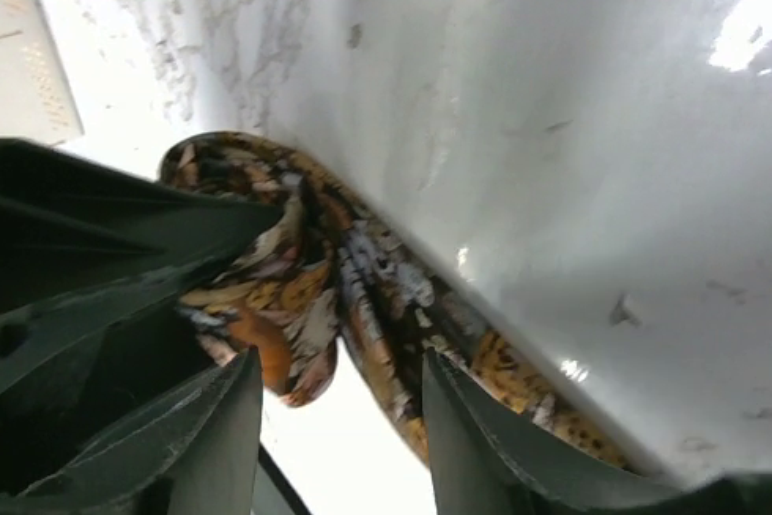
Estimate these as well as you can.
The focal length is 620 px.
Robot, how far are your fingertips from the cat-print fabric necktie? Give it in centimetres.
My estimate: 3.9 cm.

